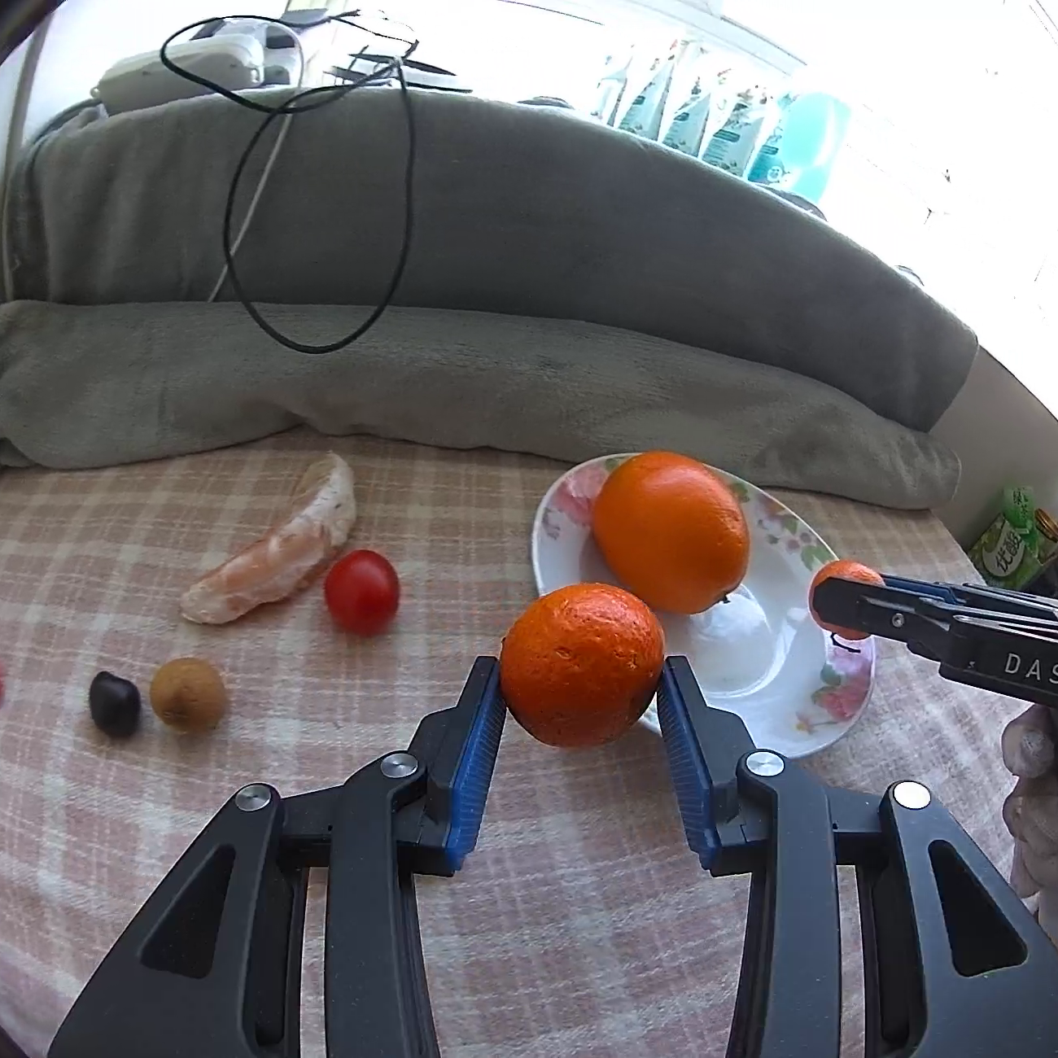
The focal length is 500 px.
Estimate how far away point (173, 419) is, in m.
0.20
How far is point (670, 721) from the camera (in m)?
0.10
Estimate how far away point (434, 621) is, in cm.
20.3
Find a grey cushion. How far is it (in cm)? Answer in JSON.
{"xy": [470, 204], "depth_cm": 22.6}
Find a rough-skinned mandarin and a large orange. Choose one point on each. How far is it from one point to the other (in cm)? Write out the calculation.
Rough-skinned mandarin: pixel (582, 664), depth ≈ 10.0 cm
Large orange: pixel (671, 531), depth ≈ 20.1 cm
Offset across the image ≈ 4.6 cm
Depth offset = 20.1 - 10.0 = 10.1 cm
Total distance = √(offset across the image² + depth offset²) = √(4.6² + 10.1²) = 11.1 cm
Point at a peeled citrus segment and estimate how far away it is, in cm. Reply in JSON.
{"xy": [275, 562], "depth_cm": 17.3}
